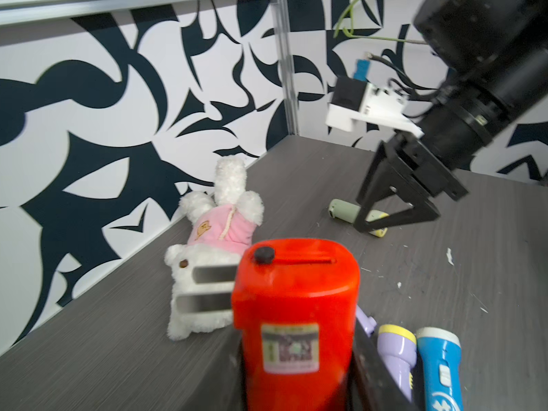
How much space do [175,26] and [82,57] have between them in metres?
0.19

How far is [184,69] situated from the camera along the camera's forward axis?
544mm

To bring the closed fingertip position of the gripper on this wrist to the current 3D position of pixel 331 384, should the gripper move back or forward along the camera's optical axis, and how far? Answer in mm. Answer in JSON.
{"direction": "back", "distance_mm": 30}

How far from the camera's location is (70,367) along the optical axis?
386mm

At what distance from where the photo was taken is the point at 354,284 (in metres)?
0.06

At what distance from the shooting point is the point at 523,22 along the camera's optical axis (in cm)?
14.3

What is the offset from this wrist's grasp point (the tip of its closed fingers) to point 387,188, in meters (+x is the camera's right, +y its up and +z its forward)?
(0.100, 0.062, 0.111)

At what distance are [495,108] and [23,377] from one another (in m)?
0.68

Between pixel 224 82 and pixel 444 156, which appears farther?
pixel 224 82

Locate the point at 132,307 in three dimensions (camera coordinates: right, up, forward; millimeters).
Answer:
(-252, -171, 442)

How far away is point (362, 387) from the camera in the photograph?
0.07 metres

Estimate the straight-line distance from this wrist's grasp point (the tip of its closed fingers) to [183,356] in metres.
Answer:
0.34

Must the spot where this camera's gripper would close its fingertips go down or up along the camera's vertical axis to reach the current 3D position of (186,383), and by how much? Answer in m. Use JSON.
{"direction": "down", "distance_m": 0.181}

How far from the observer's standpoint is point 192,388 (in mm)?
329

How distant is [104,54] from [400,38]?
0.65 metres

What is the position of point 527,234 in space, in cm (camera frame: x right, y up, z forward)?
(47.5, -5.1, 39.2)

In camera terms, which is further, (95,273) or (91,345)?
(95,273)

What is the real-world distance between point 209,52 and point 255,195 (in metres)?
0.40

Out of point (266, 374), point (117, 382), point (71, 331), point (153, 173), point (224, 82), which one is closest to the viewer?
point (266, 374)

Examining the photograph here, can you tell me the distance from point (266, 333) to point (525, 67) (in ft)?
0.82

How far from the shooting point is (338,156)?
703 millimetres

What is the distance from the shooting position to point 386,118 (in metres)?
0.20

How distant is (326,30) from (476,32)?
2.000 feet

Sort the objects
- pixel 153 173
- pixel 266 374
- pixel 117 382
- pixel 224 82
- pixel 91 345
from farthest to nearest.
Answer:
pixel 224 82, pixel 153 173, pixel 91 345, pixel 117 382, pixel 266 374

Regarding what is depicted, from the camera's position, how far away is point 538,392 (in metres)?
0.25

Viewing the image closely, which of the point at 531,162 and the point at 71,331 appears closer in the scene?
the point at 71,331

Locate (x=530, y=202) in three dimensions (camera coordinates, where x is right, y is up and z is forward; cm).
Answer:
(54.5, 0.6, 44.2)
